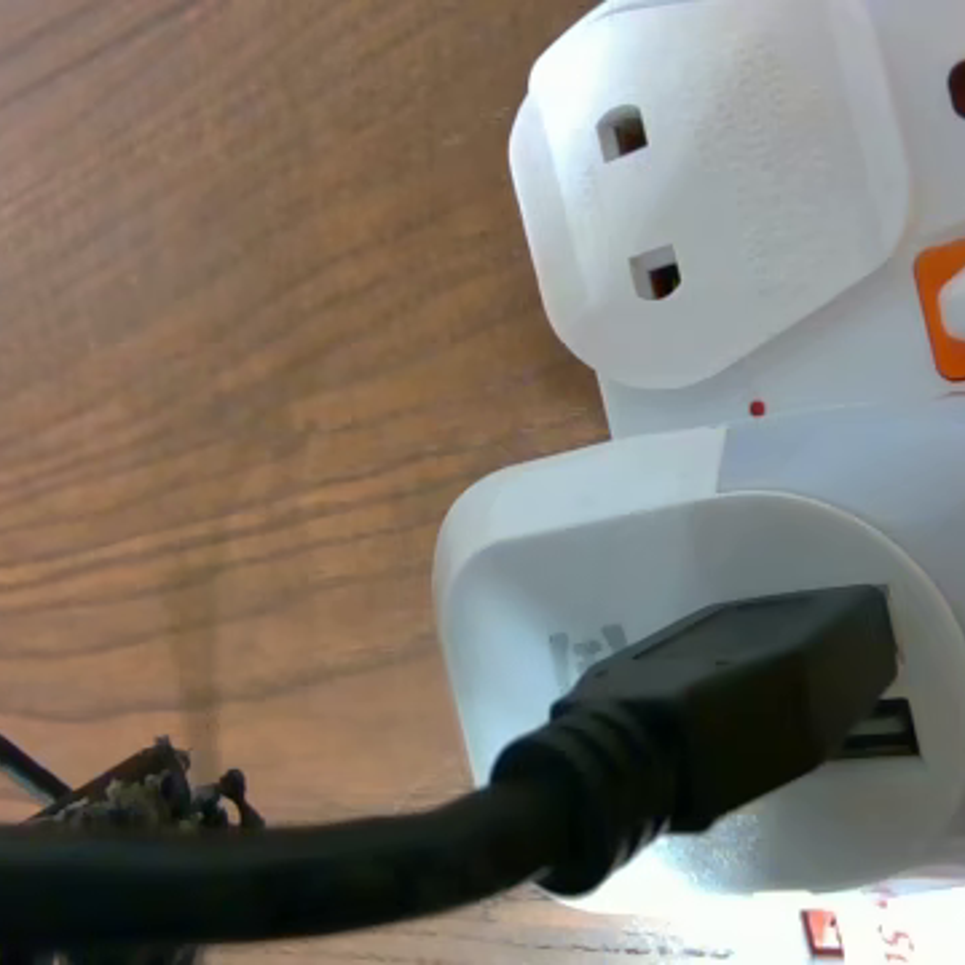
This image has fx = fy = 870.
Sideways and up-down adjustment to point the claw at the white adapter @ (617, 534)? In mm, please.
right: 2 millimeters / up: 31 millimeters
